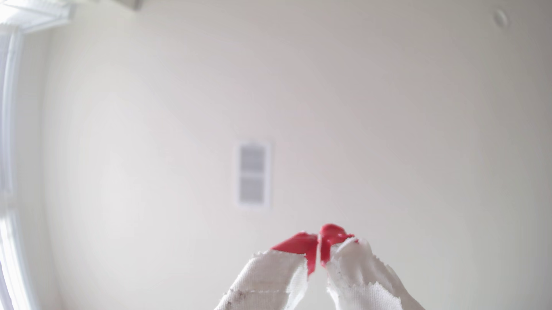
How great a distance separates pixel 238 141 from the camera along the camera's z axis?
91.6cm

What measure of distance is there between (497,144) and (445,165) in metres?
0.18

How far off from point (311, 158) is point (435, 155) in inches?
12.87

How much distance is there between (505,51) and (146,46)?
41.00 inches

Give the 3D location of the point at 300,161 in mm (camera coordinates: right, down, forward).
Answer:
(27, -3, 906)

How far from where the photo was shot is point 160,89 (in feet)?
3.01

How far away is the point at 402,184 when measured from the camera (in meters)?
0.88

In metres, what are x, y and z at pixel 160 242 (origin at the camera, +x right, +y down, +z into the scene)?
(-0.389, 0.241, 0.984)

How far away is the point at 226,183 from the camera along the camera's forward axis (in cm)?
93.5

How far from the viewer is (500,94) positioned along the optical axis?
2.666ft

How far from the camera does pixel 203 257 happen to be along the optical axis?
973 mm

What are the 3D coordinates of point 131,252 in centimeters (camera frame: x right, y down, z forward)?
(-50.9, 29.1, 100.4)

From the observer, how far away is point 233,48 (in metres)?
0.88

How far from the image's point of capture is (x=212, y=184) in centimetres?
93.8

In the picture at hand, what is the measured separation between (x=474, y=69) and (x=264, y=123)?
1.951 ft

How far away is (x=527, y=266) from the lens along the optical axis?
2.832 feet

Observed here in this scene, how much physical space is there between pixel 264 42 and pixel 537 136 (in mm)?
848

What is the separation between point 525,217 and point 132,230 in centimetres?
122.5
